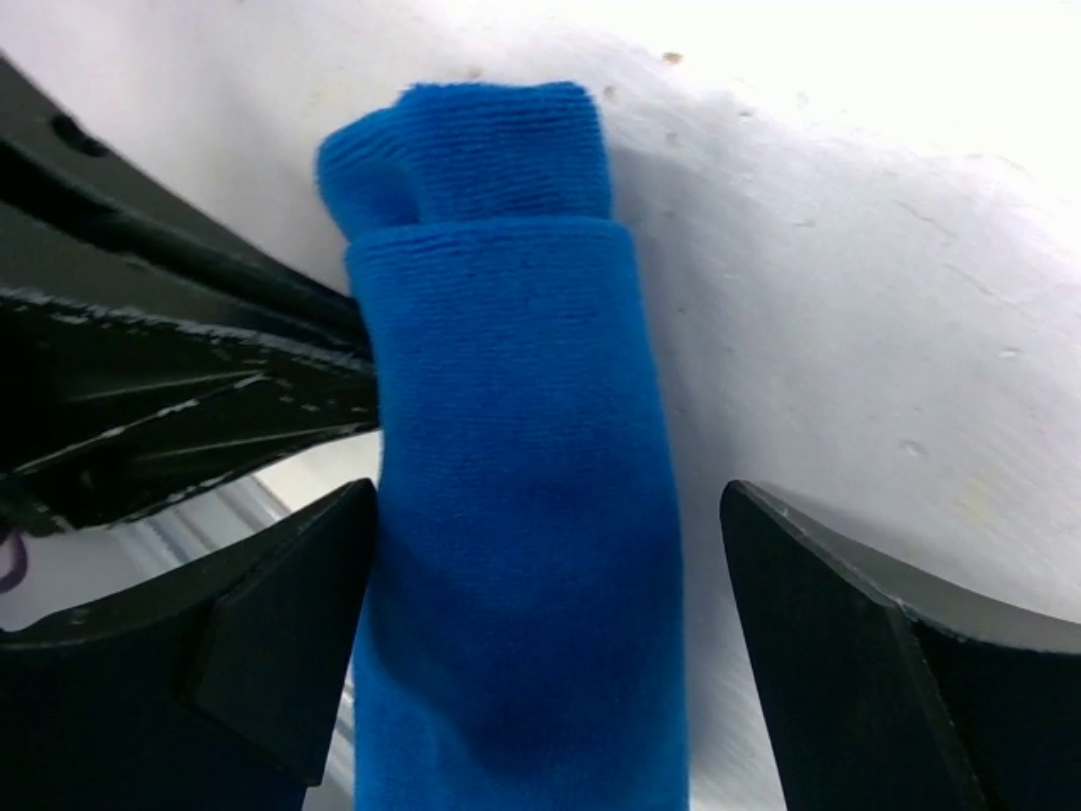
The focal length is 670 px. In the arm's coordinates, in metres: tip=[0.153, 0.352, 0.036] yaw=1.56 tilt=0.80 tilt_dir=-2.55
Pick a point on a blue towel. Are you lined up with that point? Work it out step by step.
Blue towel: pixel (519, 658)
Spot straight below the gripper: (547, 496)
Gap right in the image ~ 0.010 m (measured in the arm's xy plane; from this camera angle, the point appears left of the landing spot)
Gap up in the image ~ -0.022 m
Image right, in the arm's axes = (cos(yaw), sin(yaw)) = (cos(1.56), sin(1.56)) = (0.011, 1.000)
Image up, in the arm's axes = (-sin(yaw), cos(yaw)) = (-1.000, 0.011)
Move = gap right * image right + gap up * image up = 0.010 * (0.011, 1.000) + (-0.022) * (-1.000, 0.011) = (0.022, 0.010) m
Goal = tip + move = (0.153, 0.352) + (0.022, 0.010) = (0.175, 0.362) m
Length of the move = sqrt(0.022**2 + 0.010**2) = 0.024 m
Lined up (within 0.02 m)? 0.024 >= 0.02, so no
